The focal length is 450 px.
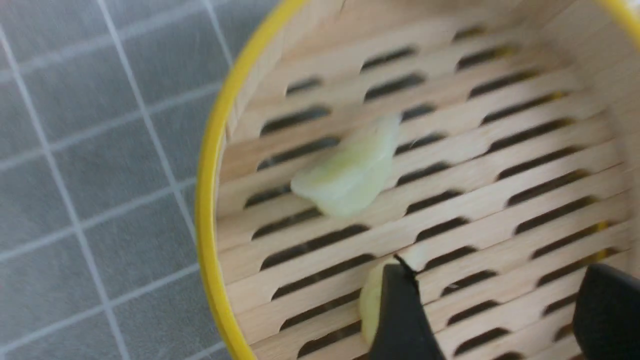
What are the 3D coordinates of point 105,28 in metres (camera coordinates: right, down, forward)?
(-0.107, -0.077, 0.224)

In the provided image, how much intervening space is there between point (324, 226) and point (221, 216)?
0.151ft

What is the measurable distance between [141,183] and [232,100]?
81 mm

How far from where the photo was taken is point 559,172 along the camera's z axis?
229mm

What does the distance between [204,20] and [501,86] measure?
6.13 inches

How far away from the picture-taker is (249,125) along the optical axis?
20.2 cm

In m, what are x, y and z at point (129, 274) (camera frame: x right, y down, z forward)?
(-0.092, 0.042, 0.216)

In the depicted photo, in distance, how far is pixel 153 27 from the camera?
228 mm

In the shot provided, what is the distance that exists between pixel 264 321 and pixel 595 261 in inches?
6.53

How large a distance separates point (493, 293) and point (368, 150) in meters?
0.096

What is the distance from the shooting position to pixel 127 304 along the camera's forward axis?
0.214 meters

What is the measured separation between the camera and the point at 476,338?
214mm

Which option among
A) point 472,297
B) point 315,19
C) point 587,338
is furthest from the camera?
point 472,297

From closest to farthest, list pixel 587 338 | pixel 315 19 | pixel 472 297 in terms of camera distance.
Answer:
1. pixel 587 338
2. pixel 315 19
3. pixel 472 297

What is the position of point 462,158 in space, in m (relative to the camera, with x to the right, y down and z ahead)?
(0.068, -0.013, 0.221)

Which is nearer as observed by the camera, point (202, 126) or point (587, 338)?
point (587, 338)

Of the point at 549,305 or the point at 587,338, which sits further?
the point at 549,305

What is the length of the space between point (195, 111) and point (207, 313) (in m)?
0.100

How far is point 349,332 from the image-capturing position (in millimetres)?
203

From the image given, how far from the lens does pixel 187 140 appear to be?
0.226m

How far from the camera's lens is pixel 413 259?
21.2 centimetres

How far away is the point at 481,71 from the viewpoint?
228mm

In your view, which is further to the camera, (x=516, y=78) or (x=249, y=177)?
(x=516, y=78)
